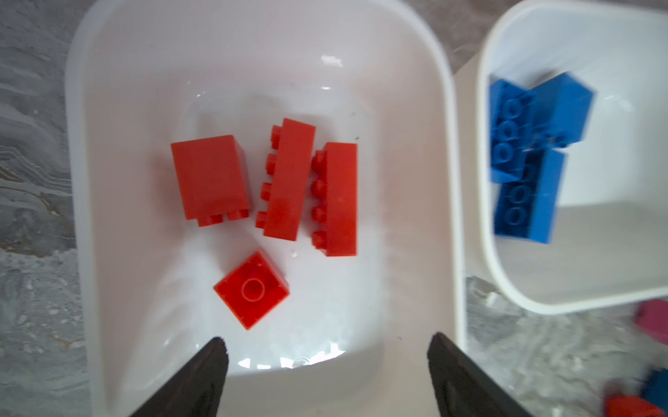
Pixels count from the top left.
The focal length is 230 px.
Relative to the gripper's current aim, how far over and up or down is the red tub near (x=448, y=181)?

right: 62 mm and up: 50 mm

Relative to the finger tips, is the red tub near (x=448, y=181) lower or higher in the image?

higher

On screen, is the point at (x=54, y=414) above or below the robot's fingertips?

below

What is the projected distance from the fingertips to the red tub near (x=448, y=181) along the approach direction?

49 mm

